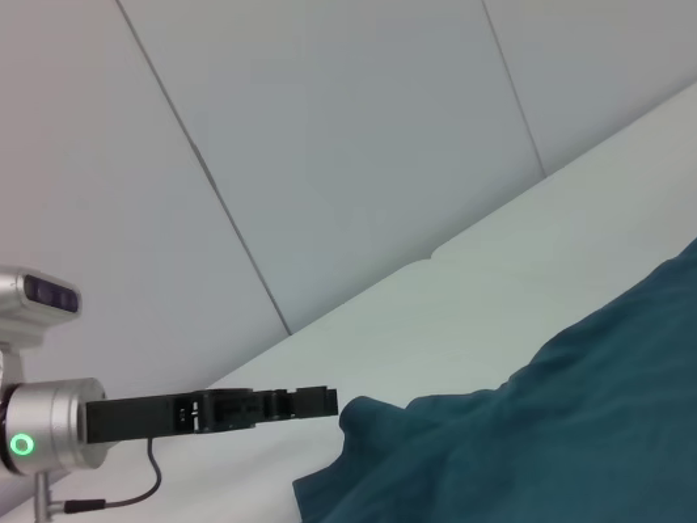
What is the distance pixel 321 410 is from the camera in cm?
52.0

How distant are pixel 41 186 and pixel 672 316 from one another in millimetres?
569

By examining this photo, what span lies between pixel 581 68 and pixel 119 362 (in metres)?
0.66

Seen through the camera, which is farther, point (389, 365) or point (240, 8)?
point (240, 8)

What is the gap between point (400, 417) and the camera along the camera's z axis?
57.0 cm

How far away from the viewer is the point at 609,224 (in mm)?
757

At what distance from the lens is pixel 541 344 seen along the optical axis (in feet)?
1.98

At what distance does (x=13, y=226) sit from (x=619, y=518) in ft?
1.98

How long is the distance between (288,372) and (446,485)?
32.6cm

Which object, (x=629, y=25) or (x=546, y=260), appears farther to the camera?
(x=629, y=25)

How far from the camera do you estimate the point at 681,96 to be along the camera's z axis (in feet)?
3.42

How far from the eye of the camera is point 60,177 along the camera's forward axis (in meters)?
0.77

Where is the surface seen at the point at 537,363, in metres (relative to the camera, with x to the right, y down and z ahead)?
(0.136, 0.073, 0.563)

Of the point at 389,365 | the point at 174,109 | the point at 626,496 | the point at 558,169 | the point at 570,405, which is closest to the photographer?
the point at 626,496

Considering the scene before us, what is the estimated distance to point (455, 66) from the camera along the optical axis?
3.072ft

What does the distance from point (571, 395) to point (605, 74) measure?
651 mm

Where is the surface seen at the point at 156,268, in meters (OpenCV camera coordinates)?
(-0.195, 0.007, 0.822)

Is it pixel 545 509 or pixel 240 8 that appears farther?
pixel 240 8

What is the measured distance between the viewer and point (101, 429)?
45.8 centimetres

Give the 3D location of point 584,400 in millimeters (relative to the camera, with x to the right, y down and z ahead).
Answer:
(147, 87, 490)

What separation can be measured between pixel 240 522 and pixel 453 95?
572 mm

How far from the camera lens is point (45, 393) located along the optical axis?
46.1cm

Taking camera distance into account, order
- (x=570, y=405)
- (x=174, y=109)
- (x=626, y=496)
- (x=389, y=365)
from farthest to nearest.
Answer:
(x=174, y=109), (x=389, y=365), (x=570, y=405), (x=626, y=496)
